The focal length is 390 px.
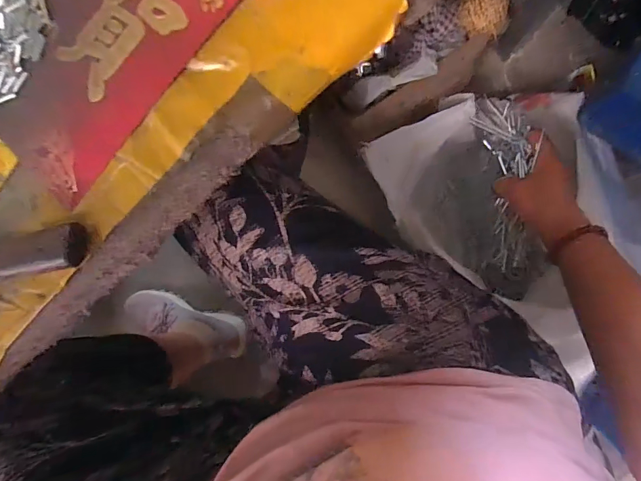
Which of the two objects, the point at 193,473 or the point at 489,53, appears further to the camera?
the point at 489,53

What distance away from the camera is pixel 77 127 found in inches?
8.06

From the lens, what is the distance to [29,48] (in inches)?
8.26

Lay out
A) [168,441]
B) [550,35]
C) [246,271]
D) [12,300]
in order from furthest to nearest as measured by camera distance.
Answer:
[550,35], [168,441], [246,271], [12,300]

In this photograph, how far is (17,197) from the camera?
21.5 centimetres

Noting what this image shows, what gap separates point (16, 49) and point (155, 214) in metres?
0.116

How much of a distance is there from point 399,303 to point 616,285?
0.222 meters

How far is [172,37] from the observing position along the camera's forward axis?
197mm

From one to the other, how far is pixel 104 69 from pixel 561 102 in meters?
0.635

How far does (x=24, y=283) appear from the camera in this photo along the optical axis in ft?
0.697

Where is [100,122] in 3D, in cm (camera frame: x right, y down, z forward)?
(-11.4, -6.0, 20.4)

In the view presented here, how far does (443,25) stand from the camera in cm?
47.5

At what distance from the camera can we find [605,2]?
1.762 feet

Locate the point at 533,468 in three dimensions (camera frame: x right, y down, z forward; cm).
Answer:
(10.3, 11.1, 18.2)

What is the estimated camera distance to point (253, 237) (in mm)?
321

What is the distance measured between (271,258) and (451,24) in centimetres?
36.3

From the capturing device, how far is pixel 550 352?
1.181 ft

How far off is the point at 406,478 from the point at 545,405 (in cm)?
17.1

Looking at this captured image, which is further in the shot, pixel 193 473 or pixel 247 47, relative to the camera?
pixel 193 473

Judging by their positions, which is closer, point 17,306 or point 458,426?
point 17,306

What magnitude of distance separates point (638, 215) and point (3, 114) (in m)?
0.686

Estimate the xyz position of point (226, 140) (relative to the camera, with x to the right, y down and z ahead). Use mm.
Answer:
(-47, -49, 194)

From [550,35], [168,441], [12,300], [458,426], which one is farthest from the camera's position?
[550,35]
